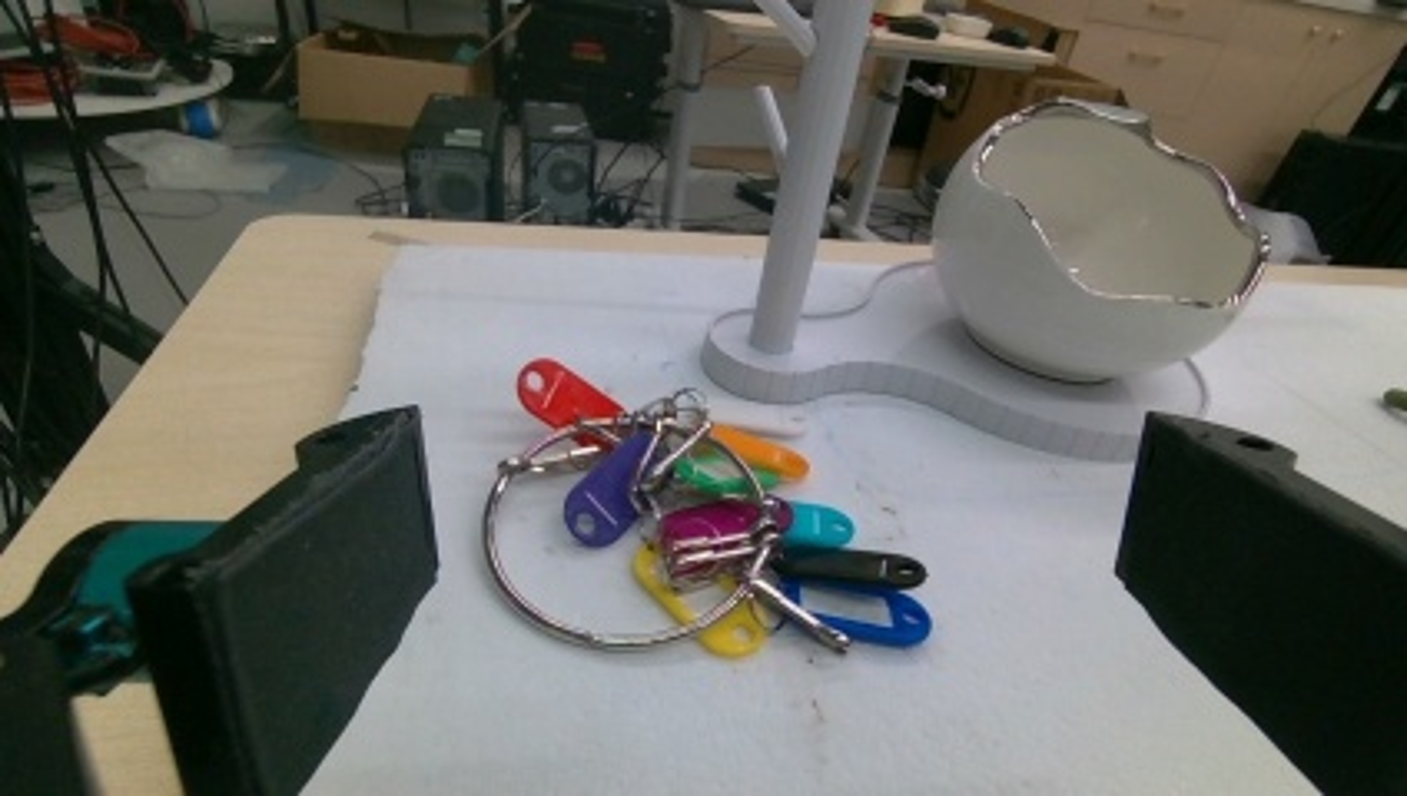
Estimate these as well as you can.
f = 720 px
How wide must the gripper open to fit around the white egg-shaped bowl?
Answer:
12.7 cm
